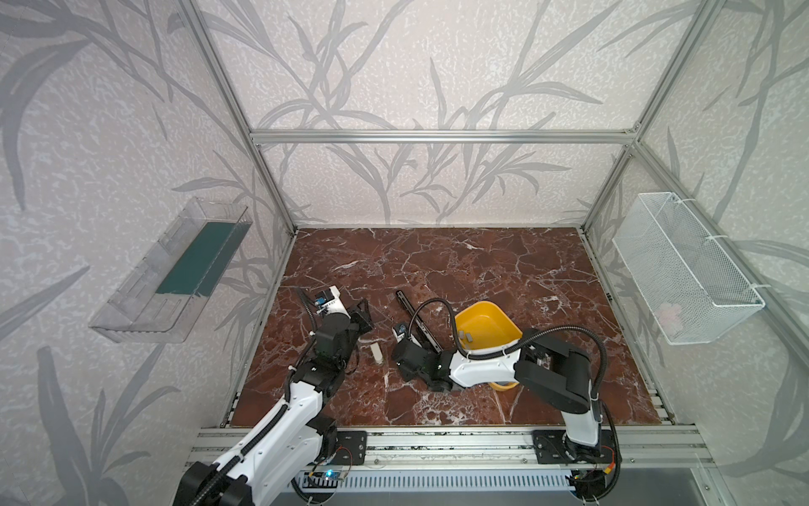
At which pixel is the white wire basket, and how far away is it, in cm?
(687, 299), 78.2 cm
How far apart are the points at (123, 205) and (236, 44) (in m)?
0.490
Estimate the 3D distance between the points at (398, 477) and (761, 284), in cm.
86.6
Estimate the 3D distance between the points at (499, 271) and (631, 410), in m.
0.532
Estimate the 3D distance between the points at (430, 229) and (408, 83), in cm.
53.6
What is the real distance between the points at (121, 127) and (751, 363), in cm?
134.9
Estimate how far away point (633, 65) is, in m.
0.834
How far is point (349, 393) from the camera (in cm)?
83.9
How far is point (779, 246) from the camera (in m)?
0.604
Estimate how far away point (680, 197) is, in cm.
79.1
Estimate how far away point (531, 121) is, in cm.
95.6
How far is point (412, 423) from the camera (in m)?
0.792
